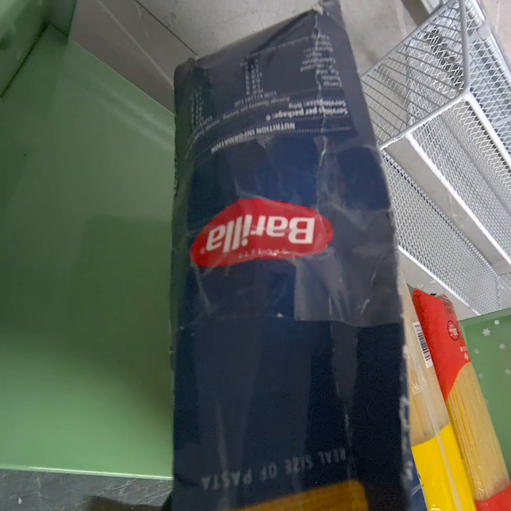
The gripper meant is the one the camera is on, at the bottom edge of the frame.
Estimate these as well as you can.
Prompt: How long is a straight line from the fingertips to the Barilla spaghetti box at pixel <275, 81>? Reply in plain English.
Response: From the fingertips, the distance to the Barilla spaghetti box at pixel <275, 81> comes to 10.2 centimetres.

